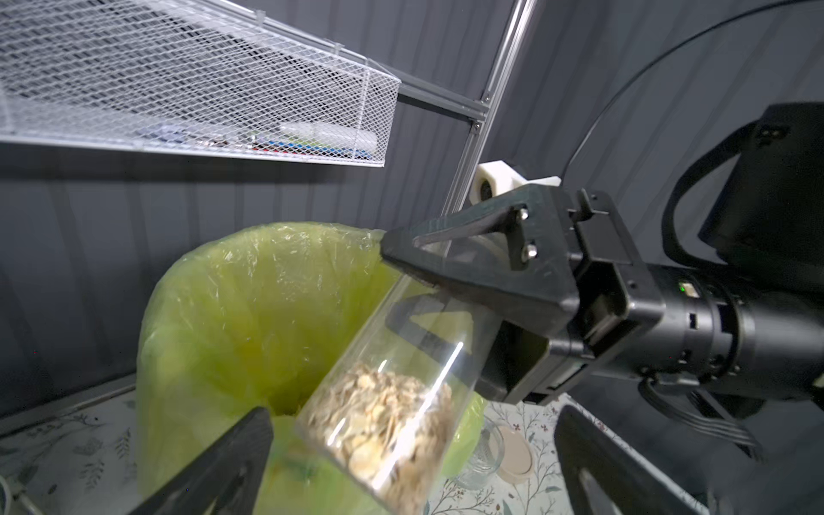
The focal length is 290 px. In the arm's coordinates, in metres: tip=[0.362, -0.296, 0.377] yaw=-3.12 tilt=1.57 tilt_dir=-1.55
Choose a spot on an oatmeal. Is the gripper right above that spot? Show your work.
Oatmeal: at (383, 423)
Spot straight below the gripper: (412, 420)
Error right in the image ≈ -0.009 m
Error up in the image ≈ -0.003 m
Image right, in the arm's axes = (cos(yaw), sin(yaw)) = (cos(-3.12), sin(-3.12)) = (-1.000, -0.022)
Image up, in the arm's axes = (-sin(yaw), cos(yaw)) = (0.022, -1.000)
Move = error right * image right + error up * image up = -0.009 * (-1.000, -0.022) + (-0.003) * (0.022, -1.000) = (0.009, 0.003) m
Goal = tip + move = (0.362, -0.296) + (0.009, 0.003) = (0.371, -0.293) m
Distance to move = sqrt(0.009^2 + 0.003^2) = 0.009 m
Lined up (within 0.02 m)? 0.009 < 0.02, so yes
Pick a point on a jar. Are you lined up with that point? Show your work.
Jar: at (392, 362)
Spot straight below the gripper: (412, 420)
Error right in the image ≈ -0.010 m
Error up in the image ≈ 0.014 m
Image right, in the arm's axes = (cos(yaw), sin(yaw)) = (cos(-3.12), sin(-3.12)) = (-1.000, -0.022)
Image up, in the arm's axes = (-sin(yaw), cos(yaw)) = (0.022, -1.000)
Move = error right * image right + error up * image up = -0.010 * (-1.000, -0.022) + 0.014 * (0.022, -1.000) = (0.010, -0.014) m
Goal = tip + move = (0.362, -0.296) + (0.010, -0.014) = (0.372, -0.310) m
Distance to move = sqrt(0.010^2 + (-0.014)^2) = 0.017 m
Lined up (within 0.02 m)? 0.017 < 0.02, so yes
